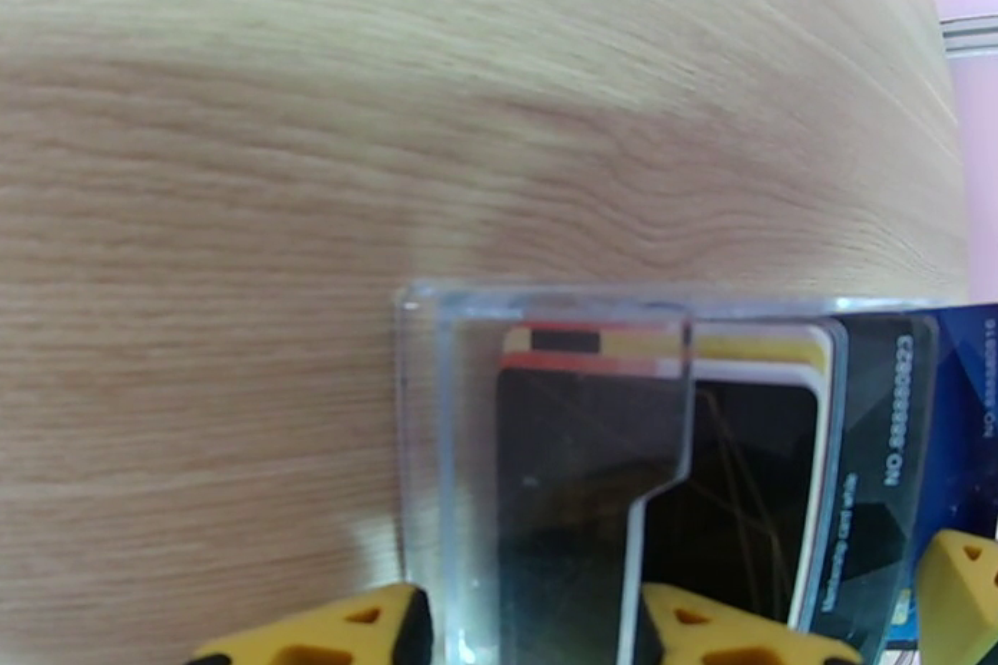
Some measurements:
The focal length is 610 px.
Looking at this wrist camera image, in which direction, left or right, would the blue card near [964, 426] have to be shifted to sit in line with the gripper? Left.
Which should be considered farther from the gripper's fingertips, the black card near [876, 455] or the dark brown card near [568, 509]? The black card.
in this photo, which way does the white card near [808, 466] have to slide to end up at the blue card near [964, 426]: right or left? Right.
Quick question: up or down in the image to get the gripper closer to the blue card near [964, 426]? Up.
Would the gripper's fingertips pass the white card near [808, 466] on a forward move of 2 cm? Yep.
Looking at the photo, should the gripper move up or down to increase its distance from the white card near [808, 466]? Down.
